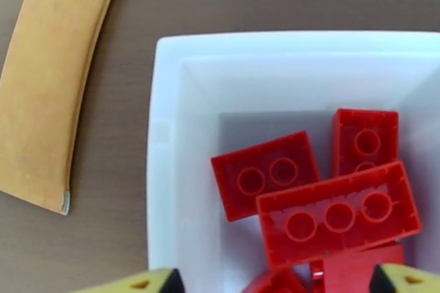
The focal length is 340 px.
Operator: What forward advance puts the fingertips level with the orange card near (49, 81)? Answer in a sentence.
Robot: Counting only the direction the gripper points, the orange card near (49, 81) is ahead of the jaw tips by 4.6 inches.
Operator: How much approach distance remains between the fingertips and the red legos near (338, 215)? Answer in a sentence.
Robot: Moving straight along its axis, the tool tip reaches the level of the red legos near (338, 215) after 1.5 inches.
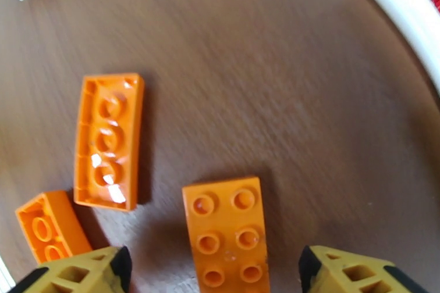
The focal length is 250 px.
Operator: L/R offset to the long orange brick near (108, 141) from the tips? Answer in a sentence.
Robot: The lateral move that lines the hand up with the long orange brick near (108, 141) is 2.2 inches left.
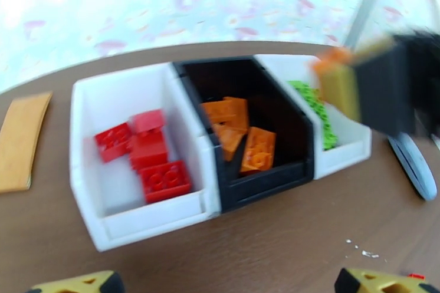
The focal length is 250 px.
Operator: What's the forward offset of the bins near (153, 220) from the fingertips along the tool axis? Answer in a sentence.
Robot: The axial distance from the jaws to the bins near (153, 220) is 4.2 inches.
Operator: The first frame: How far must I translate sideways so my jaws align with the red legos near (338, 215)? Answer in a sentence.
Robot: Seen from the wrist camera, the red legos near (338, 215) is offset from the fingertips by 1.0 inches right.
